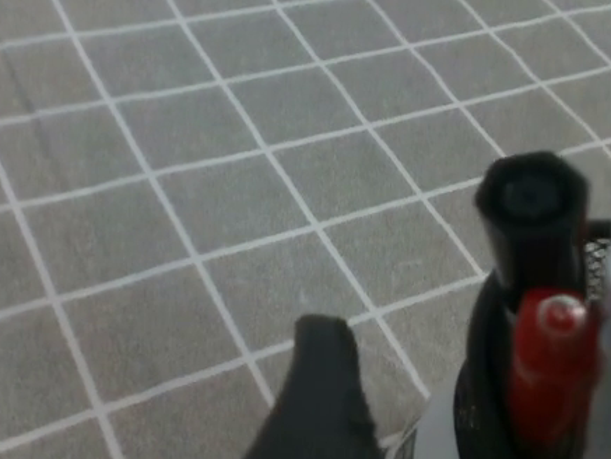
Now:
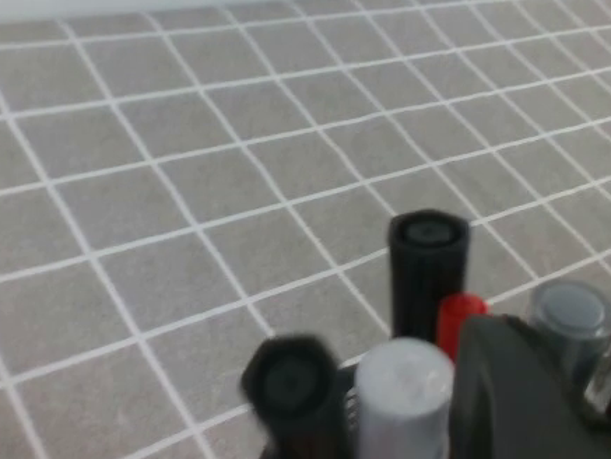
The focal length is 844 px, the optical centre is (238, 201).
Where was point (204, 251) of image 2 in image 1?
[377, 148]
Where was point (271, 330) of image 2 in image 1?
[448, 225]
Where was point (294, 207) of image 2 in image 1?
[467, 108]
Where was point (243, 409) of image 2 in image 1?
[423, 296]
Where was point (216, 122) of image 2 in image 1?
[382, 25]
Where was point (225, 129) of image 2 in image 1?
[392, 32]
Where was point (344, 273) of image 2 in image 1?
hidden
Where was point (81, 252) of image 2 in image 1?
[257, 146]
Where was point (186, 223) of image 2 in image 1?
[358, 121]
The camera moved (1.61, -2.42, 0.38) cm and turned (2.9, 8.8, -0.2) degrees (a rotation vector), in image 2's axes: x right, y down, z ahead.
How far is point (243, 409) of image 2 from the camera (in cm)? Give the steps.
In image 1: (423, 296)
Lens distortion: small
Corrected for the turn = (423, 296) rotated by (-2.9, -8.8, 0.2) degrees = (291, 338)
Parallax in y = 338 - 409 = -71 px
Pixels from centre = 338 - 201 = 137 px
Depth = (focal length * move down - pixels from centre * move ahead) / parallax = (844 * (-2.42) - 137 * 0.38) / (-71) = (-2042.48 - 52.06) / (-71) = -2094.54 / (-71) = 29.5 cm
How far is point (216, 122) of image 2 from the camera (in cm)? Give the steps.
In image 1: (382, 25)
Lens distortion: small
Corrected for the turn = (382, 25) rotated by (-2.9, -8.8, 0.2) degrees = (251, 72)
Parallax in y = 72 - 122 = -50 px
Pixels from centre = 72 - 201 = -129 px
Depth = (focal length * move down - pixels from centre * move ahead) / parallax = (844 * (-2.42) - (-129) * 0.38) / (-50) = (-2042.48 - (-49.02)) / (-50) = -1993.46 / (-50) = 39.9 cm
